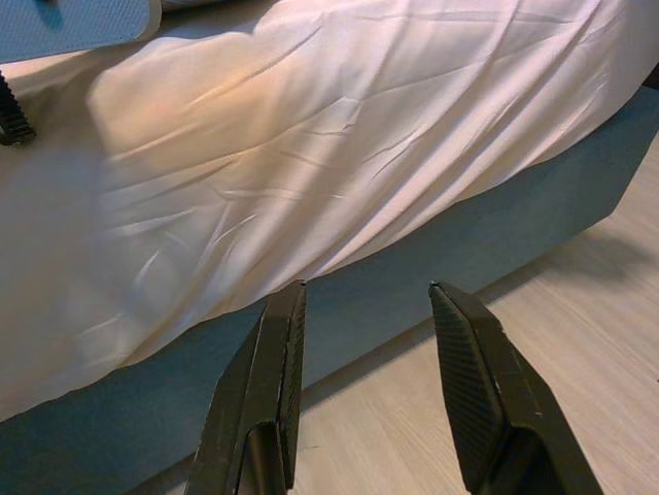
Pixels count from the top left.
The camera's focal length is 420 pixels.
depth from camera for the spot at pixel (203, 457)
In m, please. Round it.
About 0.06 m

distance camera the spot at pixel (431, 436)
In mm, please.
About 560 mm

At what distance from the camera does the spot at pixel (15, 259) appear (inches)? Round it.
About 9 in

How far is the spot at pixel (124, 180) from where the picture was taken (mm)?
About 228 mm

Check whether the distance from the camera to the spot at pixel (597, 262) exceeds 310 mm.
Yes

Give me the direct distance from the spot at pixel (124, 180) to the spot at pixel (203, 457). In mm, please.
About 201 mm

